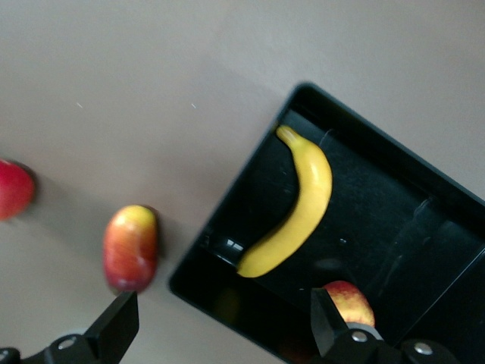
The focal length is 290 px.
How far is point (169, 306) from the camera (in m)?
0.417
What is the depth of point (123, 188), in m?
0.383
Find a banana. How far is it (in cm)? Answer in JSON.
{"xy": [298, 208], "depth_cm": 33.6}
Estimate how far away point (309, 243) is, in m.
0.383
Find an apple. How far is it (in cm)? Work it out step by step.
Pixel: (348, 299)
Edge pixels: (337, 281), (364, 323)
Apparent span = √((364 - 337)² + (323 - 281)²) = 50 px
Real span ≈ 5.6 cm
Depth = focal length × real span / apparent span = 290 × 5.6 / 50 = 32.5 cm
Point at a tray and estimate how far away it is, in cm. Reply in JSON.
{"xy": [394, 227], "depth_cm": 37.0}
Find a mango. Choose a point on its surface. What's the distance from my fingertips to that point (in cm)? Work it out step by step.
Where the fingertips would meet: pixel (226, 296), depth ≈ 16.4 cm
Mango: pixel (131, 249), depth ≈ 34.7 cm
Ahead = object depth - fingertip depth = 34.7 - 16.4 = 18.3 cm
Right of the fingertips ≈ -12.4 cm
Down from the fingertips ≈ 1.4 cm
Straight-line distance = √(ahead² + right² + down²) = √(18.3² + (-12.4)² + 1.4²) = 22.1 cm
